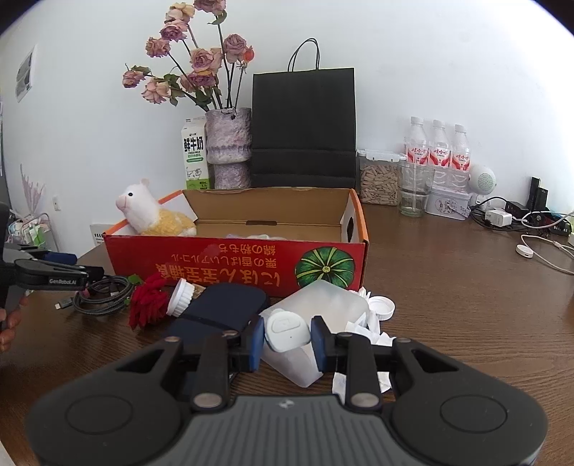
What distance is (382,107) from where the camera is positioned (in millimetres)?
583

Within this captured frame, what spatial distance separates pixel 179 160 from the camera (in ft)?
2.663

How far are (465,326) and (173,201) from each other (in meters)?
0.493

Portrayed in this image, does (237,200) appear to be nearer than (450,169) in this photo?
Yes

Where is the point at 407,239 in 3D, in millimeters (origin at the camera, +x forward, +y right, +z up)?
(427, 206, 33)

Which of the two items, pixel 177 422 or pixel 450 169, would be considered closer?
pixel 177 422

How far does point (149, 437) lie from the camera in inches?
1.53

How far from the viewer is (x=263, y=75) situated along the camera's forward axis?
1.772 feet

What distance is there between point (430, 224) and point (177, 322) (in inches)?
19.46

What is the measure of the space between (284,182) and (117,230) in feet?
1.385

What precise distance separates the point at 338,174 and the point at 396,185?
14.1 cm

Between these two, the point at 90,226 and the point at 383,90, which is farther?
the point at 90,226

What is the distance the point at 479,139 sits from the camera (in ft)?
1.749

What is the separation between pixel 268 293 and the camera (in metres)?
0.289

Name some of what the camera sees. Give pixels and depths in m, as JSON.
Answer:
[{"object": "small white rounded case", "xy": [287, 328], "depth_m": 0.129}, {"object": "translucent jug", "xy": [323, 305], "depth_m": 0.212}, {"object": "dark blue pouch", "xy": [222, 308], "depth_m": 0.230}]

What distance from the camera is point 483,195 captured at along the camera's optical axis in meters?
0.556

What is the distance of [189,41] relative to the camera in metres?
0.600

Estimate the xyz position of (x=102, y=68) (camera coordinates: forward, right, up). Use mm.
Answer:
(695, -780, 803)
